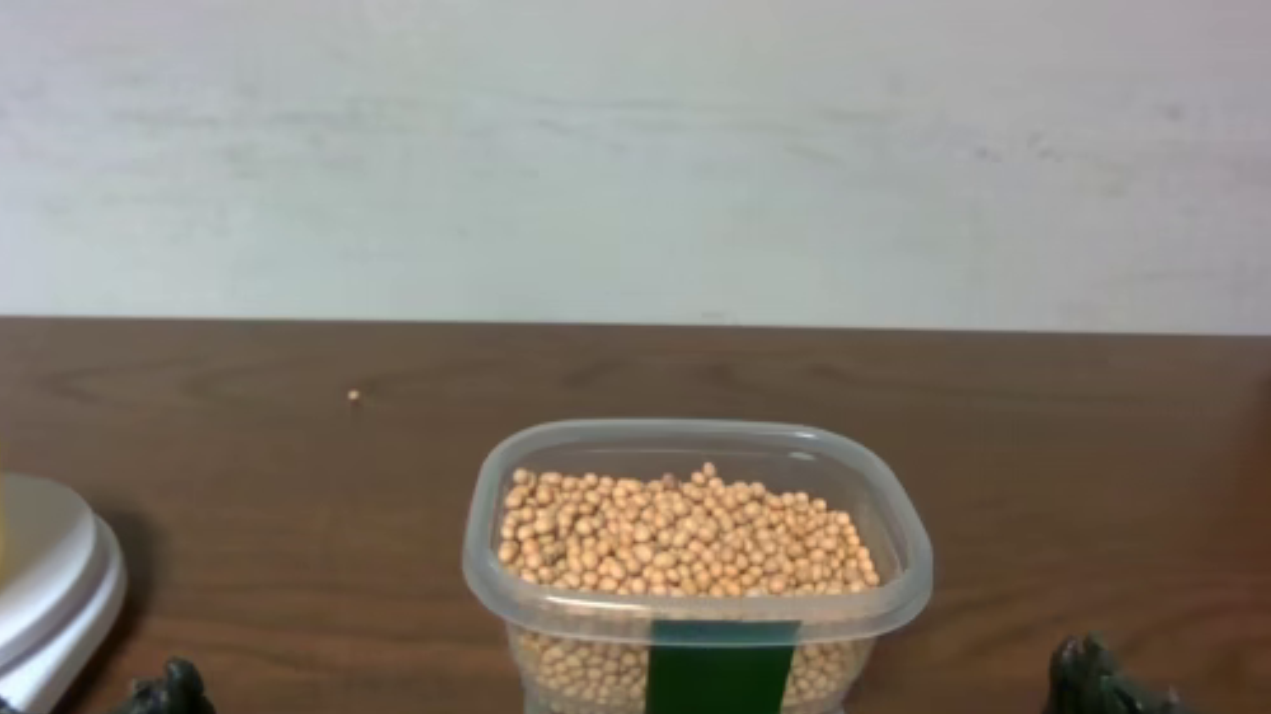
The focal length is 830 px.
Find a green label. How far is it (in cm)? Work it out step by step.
Position in the image: (713, 684)
Edge pixels: (648, 668), (784, 685)
Size in the image = √((784 − 648)² + (685 − 668)²) = 137 px
Actual size ≈ 4.5 cm
Distance = focal length × actual size / size in the image = 830 × 4.5 / 137 = 27.3 cm
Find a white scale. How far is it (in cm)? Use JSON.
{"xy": [19, 644], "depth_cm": 28.0}
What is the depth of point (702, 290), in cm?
60.6
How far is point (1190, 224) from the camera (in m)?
0.589
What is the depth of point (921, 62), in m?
0.532
